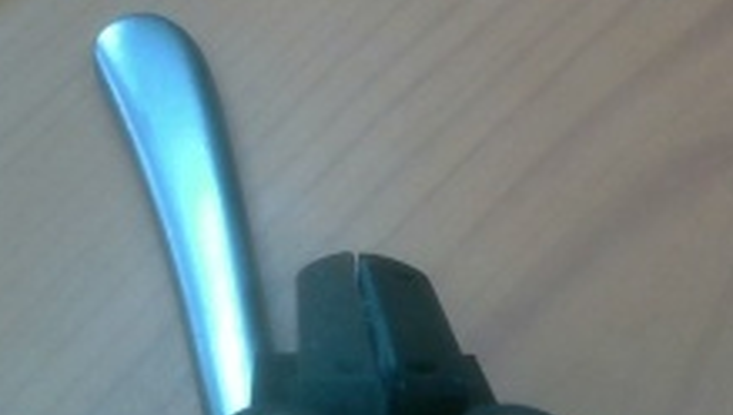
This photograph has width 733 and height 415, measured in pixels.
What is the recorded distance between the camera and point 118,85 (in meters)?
0.124

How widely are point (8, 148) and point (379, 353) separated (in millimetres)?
78

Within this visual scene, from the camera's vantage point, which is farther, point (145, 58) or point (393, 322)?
point (145, 58)

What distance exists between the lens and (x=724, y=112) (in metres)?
0.146

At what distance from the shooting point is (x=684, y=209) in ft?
0.442

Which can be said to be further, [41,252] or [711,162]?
[711,162]

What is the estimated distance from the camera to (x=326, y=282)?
0.092 meters

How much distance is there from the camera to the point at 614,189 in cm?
13.4

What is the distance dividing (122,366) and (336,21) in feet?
0.247

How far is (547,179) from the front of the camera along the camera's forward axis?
133 mm

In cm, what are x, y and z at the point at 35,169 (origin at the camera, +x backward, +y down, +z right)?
(-11.9, -0.7, -5.6)

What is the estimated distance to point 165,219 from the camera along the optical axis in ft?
0.378

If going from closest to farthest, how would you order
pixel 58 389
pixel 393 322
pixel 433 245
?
pixel 393 322, pixel 58 389, pixel 433 245

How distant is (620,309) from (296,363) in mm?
66

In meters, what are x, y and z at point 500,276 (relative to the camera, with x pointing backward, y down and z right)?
(-0.124, 0.012, 0.022)

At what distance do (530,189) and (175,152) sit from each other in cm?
6.2

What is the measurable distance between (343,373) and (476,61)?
8.3cm

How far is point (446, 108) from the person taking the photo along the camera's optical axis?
137 mm

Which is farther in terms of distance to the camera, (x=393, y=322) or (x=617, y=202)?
(x=617, y=202)

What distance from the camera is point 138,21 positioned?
0.130 meters

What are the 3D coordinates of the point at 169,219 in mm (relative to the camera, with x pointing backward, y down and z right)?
(-115, 2, -32)

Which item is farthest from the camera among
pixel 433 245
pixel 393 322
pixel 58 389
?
pixel 433 245
